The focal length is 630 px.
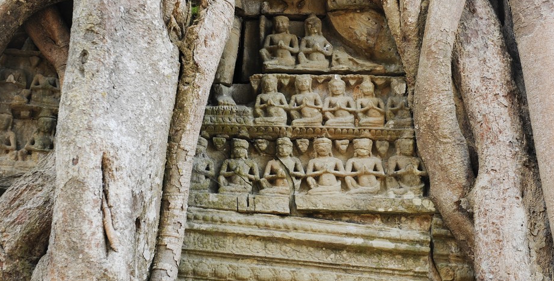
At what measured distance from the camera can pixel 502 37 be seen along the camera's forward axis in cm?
410

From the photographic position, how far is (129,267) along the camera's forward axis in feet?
10.2

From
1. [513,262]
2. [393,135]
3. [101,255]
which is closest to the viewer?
[101,255]

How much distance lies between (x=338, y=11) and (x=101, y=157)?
7.65ft

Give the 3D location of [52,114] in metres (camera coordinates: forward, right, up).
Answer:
(4.18, -1.47, 0.17)

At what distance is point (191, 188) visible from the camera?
4029mm

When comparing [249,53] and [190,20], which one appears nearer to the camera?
[190,20]

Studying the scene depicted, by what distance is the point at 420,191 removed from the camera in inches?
158

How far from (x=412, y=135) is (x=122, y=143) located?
1.94 meters

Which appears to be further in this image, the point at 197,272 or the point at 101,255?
the point at 197,272

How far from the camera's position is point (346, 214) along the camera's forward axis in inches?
157

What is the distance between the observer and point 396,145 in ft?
13.8

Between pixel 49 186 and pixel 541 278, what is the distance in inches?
108

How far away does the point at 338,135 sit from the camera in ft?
13.9

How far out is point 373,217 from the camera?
399 centimetres

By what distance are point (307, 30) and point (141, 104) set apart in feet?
5.95

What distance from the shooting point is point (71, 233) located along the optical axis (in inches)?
115

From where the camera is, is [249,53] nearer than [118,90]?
No

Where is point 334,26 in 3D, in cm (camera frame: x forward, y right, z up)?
(474, 43, 85)

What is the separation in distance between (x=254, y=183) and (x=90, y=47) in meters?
1.42

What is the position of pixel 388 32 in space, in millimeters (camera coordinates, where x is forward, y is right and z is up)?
(4588, 813, 785)

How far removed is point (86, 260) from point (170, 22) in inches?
58.1

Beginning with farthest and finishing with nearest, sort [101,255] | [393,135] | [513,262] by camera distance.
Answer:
[393,135] > [513,262] > [101,255]
